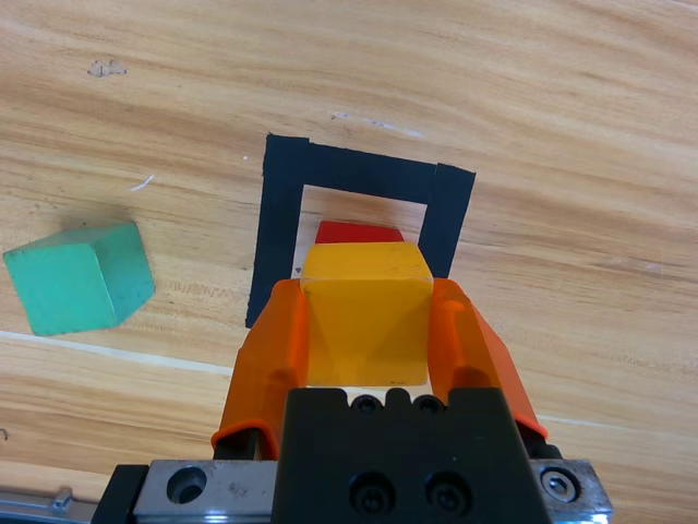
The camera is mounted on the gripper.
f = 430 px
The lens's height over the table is 0.213m.
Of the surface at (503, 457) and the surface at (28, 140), the surface at (503, 457) is higher.
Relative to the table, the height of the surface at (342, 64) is 0.000m.
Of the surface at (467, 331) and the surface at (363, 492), the surface at (467, 331) is lower.
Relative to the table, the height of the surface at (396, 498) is 0.164m.
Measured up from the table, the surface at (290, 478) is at 0.160m.
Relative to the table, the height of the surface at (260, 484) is 0.153m.
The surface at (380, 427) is 0.151m above the table.
